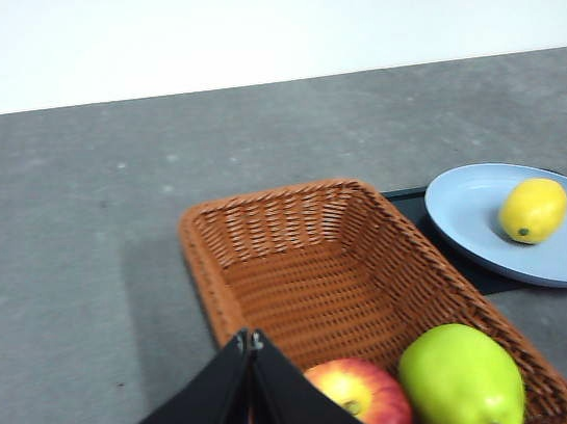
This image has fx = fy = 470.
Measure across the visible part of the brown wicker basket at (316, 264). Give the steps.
Actual size ≈ 28.0 cm
Edge pixels: (180, 225), (531, 345)
Size in the image = √((531 - 180)² + (345 - 225)²) = 371 px
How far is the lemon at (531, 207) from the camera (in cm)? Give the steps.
Actual size ≈ 5.4 cm
Edge pixels: (513, 189), (555, 230)
Size in the image = √((555 - 513)² + (230 - 189)²) = 59 px
Distance = focal length × actual size / size in the image = 470 × 5.4 / 59 = 43.0 cm
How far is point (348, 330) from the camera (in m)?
0.386
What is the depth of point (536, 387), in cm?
29.8
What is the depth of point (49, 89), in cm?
70.5
